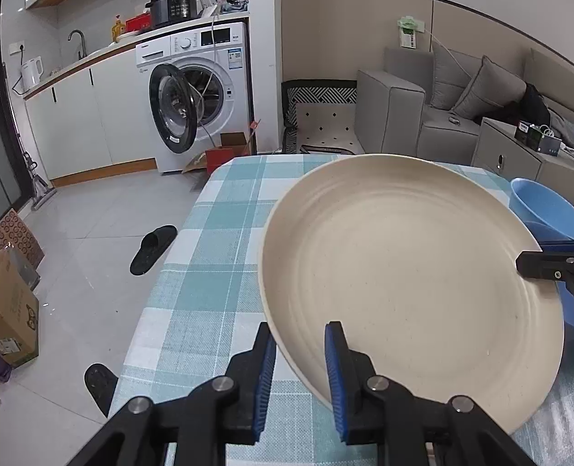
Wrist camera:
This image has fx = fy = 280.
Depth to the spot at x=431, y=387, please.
11.1 cm.
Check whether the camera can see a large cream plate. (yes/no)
Yes.
